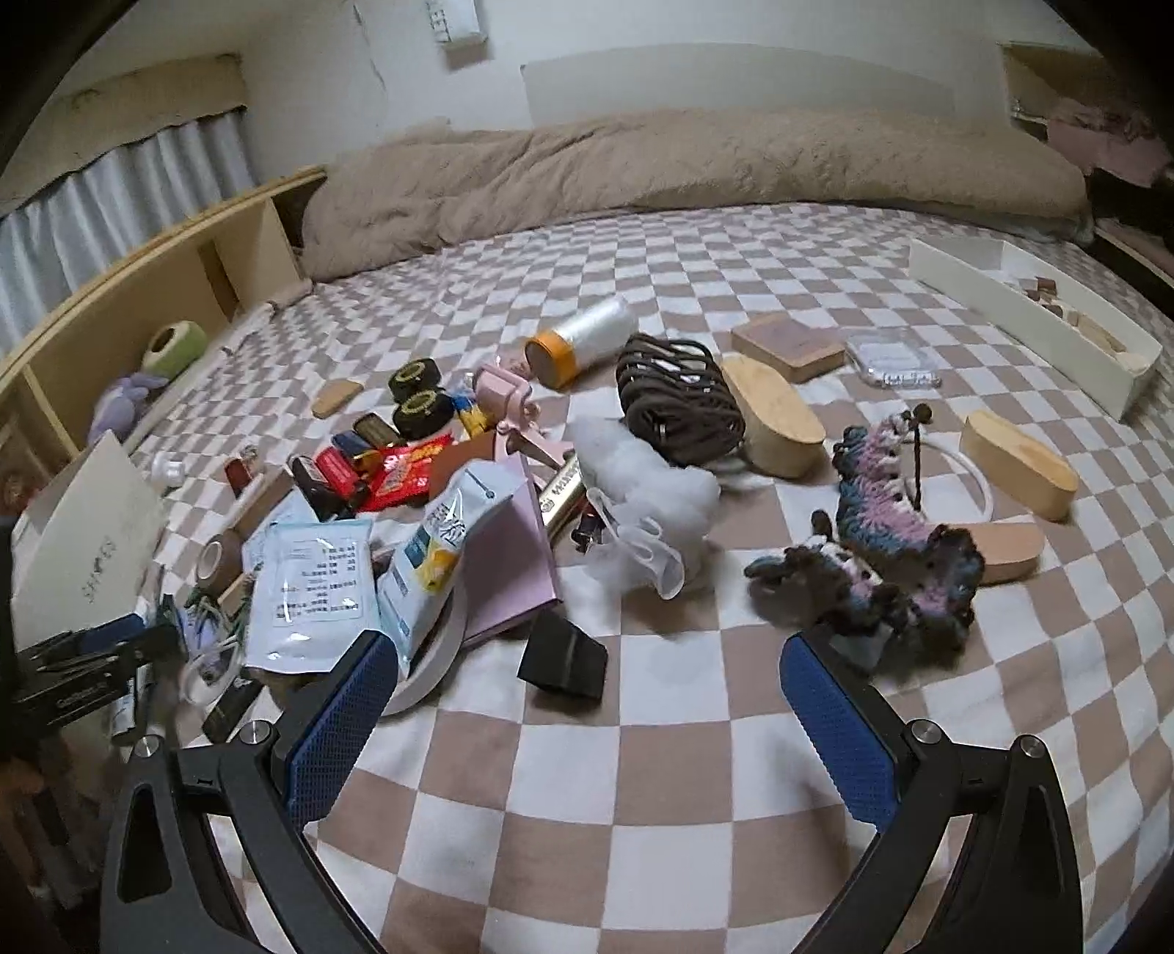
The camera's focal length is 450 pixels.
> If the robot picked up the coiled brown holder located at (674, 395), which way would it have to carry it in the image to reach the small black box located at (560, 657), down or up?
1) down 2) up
1) down
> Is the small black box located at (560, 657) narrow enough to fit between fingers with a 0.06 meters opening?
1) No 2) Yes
2) Yes
